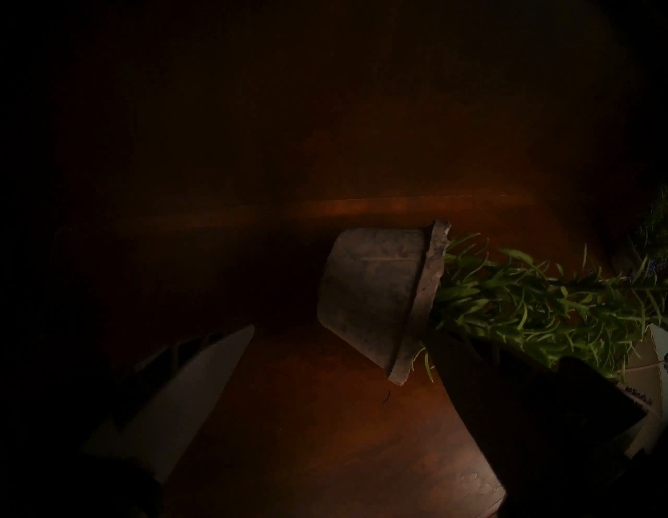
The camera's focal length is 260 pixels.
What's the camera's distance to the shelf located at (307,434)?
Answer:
Depth: 14.5cm.
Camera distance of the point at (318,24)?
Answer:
It's about 11.2cm away.
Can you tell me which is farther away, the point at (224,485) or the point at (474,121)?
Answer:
My answer is the point at (474,121).
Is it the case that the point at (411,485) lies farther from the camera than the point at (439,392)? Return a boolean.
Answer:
false
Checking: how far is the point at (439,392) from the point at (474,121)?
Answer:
I'd say 22.1cm.
